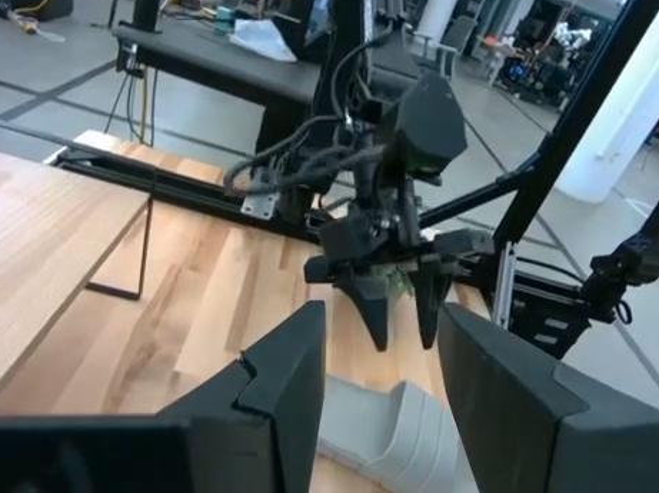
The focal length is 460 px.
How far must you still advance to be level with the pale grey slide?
Approximately 11.2 in.

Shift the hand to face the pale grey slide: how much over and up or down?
Right: 1.4 in, down: 11.6 in.

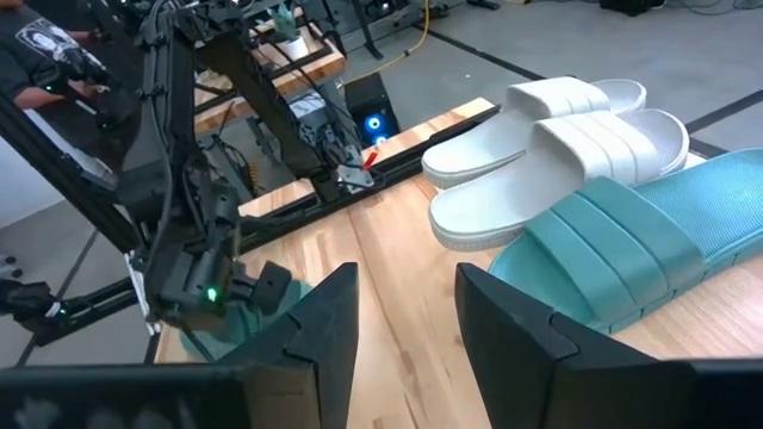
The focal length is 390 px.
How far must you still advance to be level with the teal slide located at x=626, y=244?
Approximately 5.2 in.

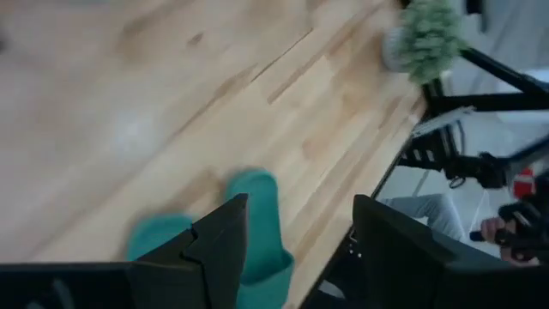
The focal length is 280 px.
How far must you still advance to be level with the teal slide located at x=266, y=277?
Approximately 8.3 in.

